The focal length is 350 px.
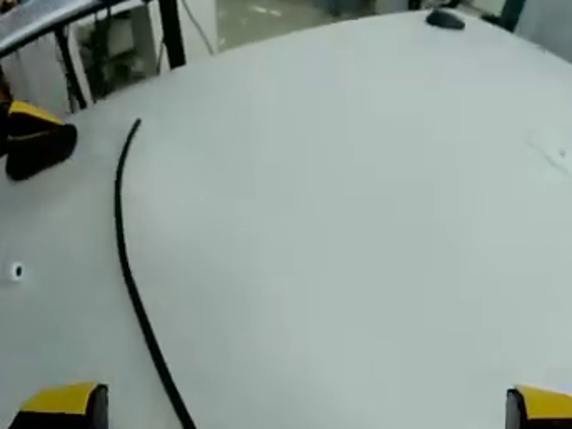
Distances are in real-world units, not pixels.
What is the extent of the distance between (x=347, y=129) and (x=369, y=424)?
282 millimetres

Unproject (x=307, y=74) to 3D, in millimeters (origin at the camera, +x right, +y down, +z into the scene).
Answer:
(29, -191, 456)

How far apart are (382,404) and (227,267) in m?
0.14

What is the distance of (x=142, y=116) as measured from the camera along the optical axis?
1.283ft

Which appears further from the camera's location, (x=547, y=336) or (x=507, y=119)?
(x=507, y=119)

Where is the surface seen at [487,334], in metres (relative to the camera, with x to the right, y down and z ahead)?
(0.136, 0.080, 0.200)

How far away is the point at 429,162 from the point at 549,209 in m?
0.14

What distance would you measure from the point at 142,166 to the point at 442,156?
29.9 cm

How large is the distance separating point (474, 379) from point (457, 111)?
33.4 centimetres

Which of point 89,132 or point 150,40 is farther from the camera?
point 150,40

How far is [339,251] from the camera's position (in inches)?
9.92

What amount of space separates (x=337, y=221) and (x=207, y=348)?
5.35 inches

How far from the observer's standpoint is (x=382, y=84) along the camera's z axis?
43.8cm

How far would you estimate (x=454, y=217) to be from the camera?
0.27 m

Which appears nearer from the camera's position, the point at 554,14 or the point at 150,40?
the point at 554,14

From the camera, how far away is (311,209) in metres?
0.28

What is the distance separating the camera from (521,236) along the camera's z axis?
0.26m

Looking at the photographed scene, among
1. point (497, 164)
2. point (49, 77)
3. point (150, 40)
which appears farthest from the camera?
point (150, 40)

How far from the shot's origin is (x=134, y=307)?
0.22m

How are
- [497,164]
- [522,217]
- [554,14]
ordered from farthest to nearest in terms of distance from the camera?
[554,14] → [497,164] → [522,217]

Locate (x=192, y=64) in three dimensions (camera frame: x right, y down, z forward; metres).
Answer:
(-0.143, -0.230, 0.495)

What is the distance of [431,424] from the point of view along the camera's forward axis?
0.538ft

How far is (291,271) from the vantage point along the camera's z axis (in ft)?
0.79
